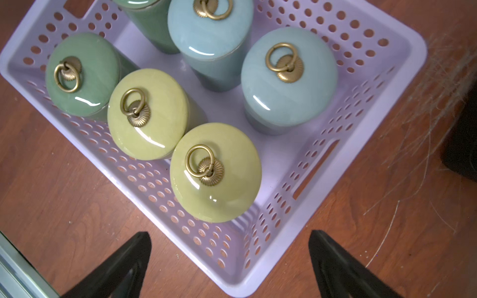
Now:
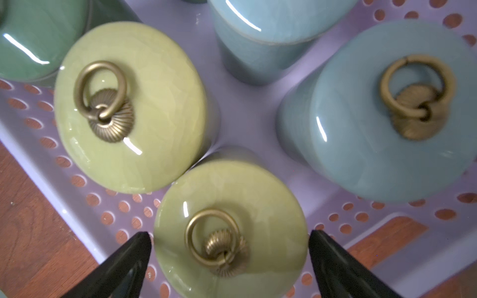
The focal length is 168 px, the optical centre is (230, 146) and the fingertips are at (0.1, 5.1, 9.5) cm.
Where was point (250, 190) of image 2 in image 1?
[217, 133]
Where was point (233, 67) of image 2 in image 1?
[206, 82]
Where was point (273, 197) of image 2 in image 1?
[231, 135]
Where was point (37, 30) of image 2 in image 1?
[94, 89]
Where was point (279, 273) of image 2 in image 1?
[243, 176]
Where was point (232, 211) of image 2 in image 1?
[209, 145]
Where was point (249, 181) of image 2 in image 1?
[215, 129]
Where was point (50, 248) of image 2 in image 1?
[100, 251]
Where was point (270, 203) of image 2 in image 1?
[230, 138]
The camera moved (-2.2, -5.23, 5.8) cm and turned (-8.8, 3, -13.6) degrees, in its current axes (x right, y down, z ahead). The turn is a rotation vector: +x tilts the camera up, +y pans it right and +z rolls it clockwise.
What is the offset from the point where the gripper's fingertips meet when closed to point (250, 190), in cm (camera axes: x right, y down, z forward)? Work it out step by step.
Same point in image 1: (217, 133)
Lens distortion: small
Corrected for the turn = (217, 133) rotated by (8.8, -3, 13.6) degrees = (214, 103)
Shift in y = 103 - 190 = -87 px
Pixels from centre = 103 - 146 = -43 px
Depth = (focal length * move down - pixels from centre * move ahead) / shift = (168 * (-5.23) - (-43) * 5.8) / (-87) = (-878.64 - (-249.4)) / (-87) = -629.24 / (-87) = 7.2 cm
Right of the camera = (x - centre x) * depth / focal length = (250 - 230) * 7.2 / 168 = 0.9 cm
Down from the camera = (y - centre y) * depth / focal length = (190 - 146) * 7.2 / 168 = 1.9 cm
Offset = (right, down, depth) - fingertips = (0.9, 1.9, 7.2) - (0.1, 5.1, 9.5) = (0.8, -3.2, -2.3) cm
Between the fingers? no
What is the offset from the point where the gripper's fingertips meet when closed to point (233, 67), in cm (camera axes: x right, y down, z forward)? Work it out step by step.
Same point in image 1: (206, 82)
Lens distortion: small
Corrected for the turn = (206, 82) rotated by (8.8, -3, 13.6) degrees = (215, 45)
Shift in y = 45 - 67 = -22 px
Pixels from centre = 45 - 146 = -101 px
Depth = (focal length * move down - pixels from centre * move ahead) / shift = (168 * (-5.23) - (-101) * 5.8) / (-22) = (-878.64 - (-585.8)) / (-22) = -292.84 / (-22) = 13.3 cm
Right of the camera: about 0.2 cm
Down from the camera: about -5.9 cm
Offset = (right, down, depth) - fingertips = (0.2, -5.9, 13.3) - (0.1, 5.1, 9.5) = (0.1, -11.0, 3.8) cm
Between the fingers? no
